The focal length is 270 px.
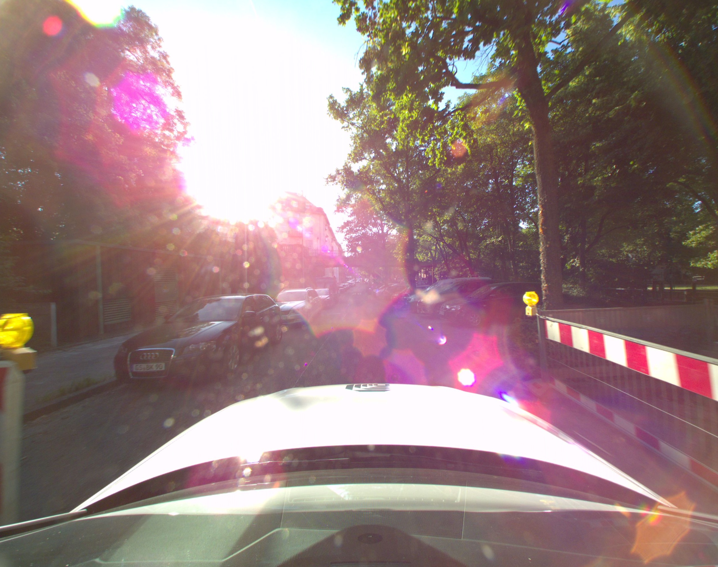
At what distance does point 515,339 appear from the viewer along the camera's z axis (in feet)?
15.4

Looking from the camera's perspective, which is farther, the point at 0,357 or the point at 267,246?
the point at 267,246

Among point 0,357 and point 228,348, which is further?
point 0,357

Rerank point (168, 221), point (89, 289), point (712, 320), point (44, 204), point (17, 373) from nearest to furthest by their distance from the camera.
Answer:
1. point (17, 373)
2. point (712, 320)
3. point (89, 289)
4. point (44, 204)
5. point (168, 221)

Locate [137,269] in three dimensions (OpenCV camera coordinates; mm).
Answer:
(-8103, -427, 9627)

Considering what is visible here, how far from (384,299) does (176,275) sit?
19.7 meters

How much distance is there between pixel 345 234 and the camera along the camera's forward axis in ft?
88.6

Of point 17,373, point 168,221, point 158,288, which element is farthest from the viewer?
point 168,221

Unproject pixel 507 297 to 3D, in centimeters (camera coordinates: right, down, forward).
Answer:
(485, 53, 908)

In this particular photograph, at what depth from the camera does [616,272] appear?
13.0 m

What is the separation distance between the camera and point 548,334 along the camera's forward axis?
3.33 meters

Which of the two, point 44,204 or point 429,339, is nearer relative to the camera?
point 429,339

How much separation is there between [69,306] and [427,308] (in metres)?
11.7

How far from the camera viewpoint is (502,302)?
910 centimetres

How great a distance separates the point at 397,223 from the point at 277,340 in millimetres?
12024

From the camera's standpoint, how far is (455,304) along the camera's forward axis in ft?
30.6

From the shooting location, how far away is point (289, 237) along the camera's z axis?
188 feet

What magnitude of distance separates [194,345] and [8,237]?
216 inches

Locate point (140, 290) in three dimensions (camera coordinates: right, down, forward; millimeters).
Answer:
(-8066, 314, 9692)

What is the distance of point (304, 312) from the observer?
1026 centimetres

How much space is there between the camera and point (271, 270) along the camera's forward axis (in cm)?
2011

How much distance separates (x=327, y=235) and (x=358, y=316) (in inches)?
2351

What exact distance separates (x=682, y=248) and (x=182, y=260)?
208ft
